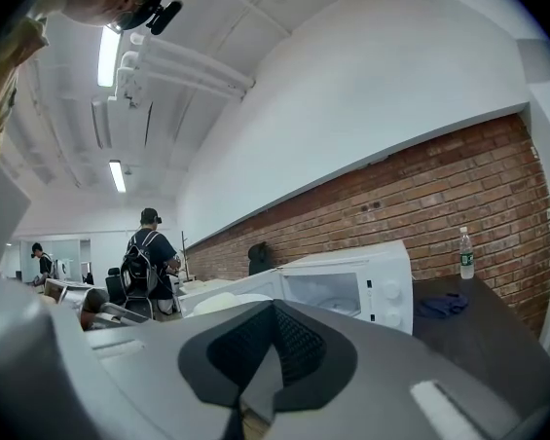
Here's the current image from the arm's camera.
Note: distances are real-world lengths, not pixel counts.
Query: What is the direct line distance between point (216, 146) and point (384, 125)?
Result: 1.92 meters.
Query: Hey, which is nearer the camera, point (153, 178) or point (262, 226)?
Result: Point (262, 226).
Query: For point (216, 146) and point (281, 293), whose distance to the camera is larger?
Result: Point (216, 146).
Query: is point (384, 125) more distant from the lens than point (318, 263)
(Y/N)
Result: Y.
